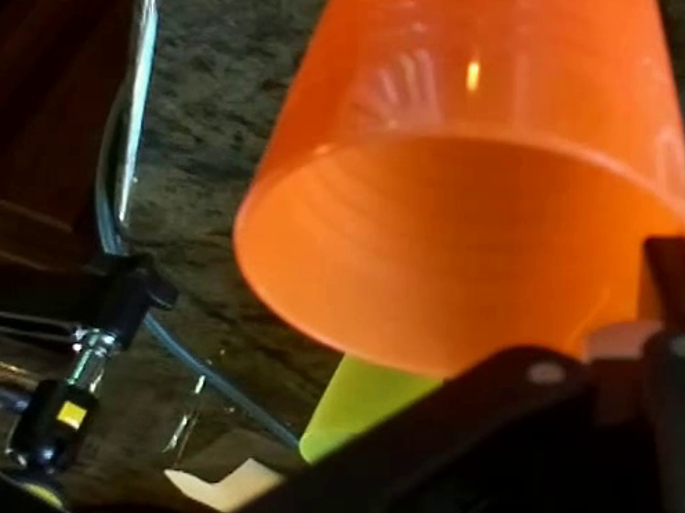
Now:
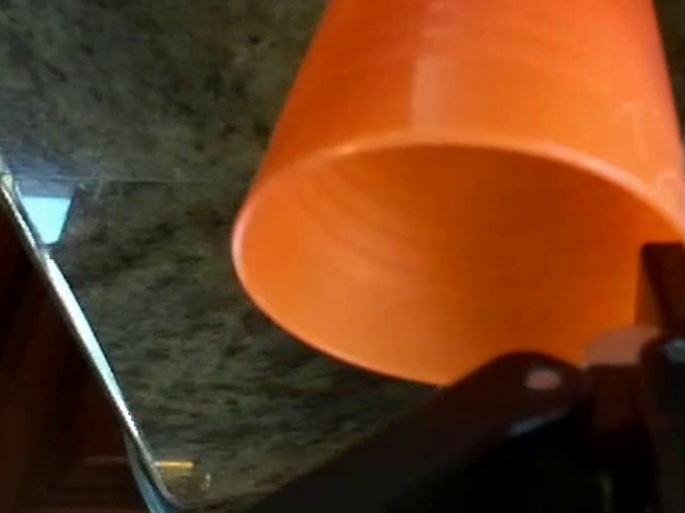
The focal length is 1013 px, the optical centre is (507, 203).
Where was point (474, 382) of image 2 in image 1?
on the gripper
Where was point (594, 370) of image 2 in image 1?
on the gripper
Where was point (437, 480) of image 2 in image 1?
on the gripper
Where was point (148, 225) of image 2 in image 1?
out of view
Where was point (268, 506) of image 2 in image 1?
on the gripper
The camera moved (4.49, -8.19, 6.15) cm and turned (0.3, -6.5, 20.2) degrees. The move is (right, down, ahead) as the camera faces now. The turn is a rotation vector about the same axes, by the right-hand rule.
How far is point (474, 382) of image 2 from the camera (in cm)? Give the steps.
Match in image 1: it moves with the camera, so can't triangulate
Depth ≈ 12.0 cm
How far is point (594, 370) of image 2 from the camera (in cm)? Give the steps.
Match in image 1: it moves with the camera, so can't triangulate
Depth ≈ 13.3 cm
